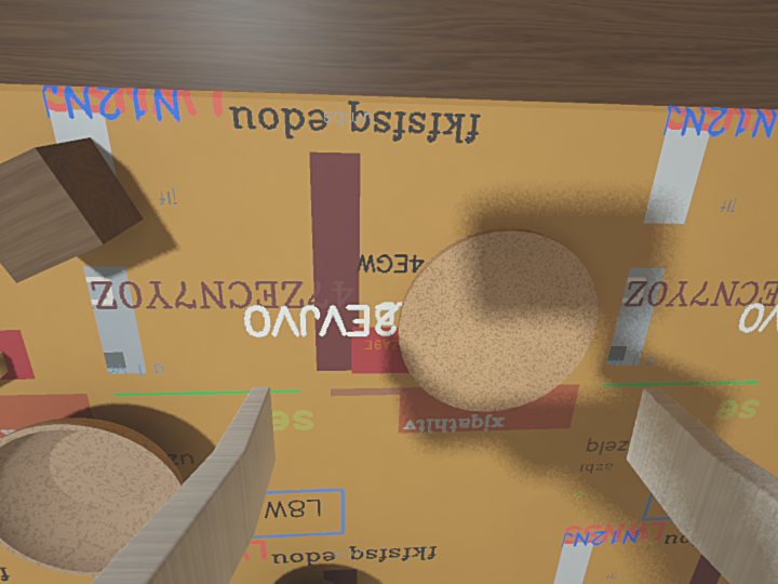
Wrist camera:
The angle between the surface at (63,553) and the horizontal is 62°.
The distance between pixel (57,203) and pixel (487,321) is 156 mm.
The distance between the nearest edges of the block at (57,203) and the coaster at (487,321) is 103 mm.
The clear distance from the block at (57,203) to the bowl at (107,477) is 59 mm.
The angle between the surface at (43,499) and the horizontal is 40°.
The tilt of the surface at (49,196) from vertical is 90°.
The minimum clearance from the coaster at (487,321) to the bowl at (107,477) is 103 mm.
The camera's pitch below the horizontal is 66°.
